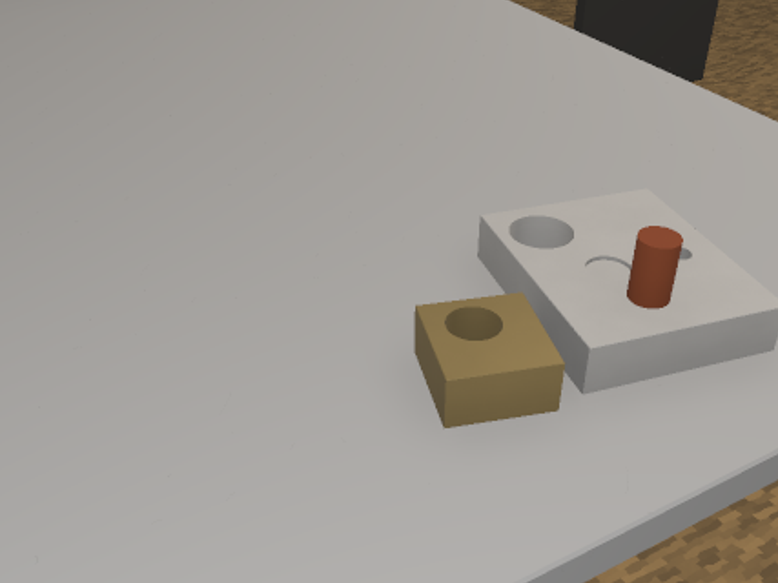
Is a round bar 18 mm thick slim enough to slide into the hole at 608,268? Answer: Yes.
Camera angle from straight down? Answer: 56 degrees.
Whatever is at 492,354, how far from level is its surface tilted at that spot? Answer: 0 degrees.
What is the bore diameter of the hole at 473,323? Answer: 36 mm.
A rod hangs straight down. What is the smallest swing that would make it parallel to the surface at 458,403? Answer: 0 degrees.
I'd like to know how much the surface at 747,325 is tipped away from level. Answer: 89 degrees.
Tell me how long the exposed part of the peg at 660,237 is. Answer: 44 mm.
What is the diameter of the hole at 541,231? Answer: 47 mm.
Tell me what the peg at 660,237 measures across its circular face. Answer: 28 mm.
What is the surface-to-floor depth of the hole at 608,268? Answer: 3 mm.
